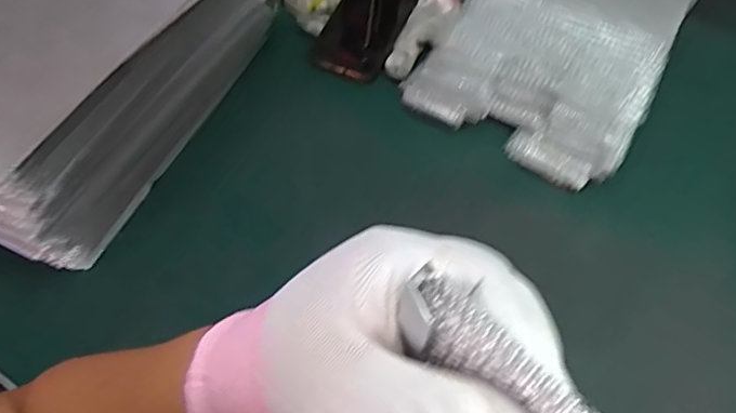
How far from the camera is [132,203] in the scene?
1.876 feet

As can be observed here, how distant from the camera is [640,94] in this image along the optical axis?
1.874 ft

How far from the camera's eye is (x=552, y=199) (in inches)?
23.22

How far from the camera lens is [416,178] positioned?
0.630 metres

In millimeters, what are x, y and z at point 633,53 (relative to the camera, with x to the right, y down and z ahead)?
(260, -150, 585)

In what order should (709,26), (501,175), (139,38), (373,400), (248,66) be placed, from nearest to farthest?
(373,400) → (139,38) → (501,175) → (248,66) → (709,26)

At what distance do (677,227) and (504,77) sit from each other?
0.226 metres

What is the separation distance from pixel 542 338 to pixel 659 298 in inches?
16.30

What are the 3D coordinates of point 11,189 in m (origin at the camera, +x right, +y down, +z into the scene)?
(-0.251, -0.013, 0.432)

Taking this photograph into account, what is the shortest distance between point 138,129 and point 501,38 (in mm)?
363

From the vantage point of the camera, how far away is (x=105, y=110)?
496 mm

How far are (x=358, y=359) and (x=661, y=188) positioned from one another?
544mm

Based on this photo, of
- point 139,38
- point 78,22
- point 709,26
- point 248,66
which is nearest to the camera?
point 139,38

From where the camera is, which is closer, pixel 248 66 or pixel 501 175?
pixel 501 175

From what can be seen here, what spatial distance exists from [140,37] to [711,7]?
32.43 inches

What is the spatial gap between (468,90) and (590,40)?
0.430 ft

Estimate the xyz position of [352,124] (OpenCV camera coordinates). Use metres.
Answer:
(-0.016, -0.089, 0.654)

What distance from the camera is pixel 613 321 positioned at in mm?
523

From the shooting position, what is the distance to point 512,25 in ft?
2.031

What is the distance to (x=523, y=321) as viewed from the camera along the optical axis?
0.186 metres

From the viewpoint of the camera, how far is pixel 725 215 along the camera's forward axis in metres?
0.625

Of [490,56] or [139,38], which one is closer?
[139,38]
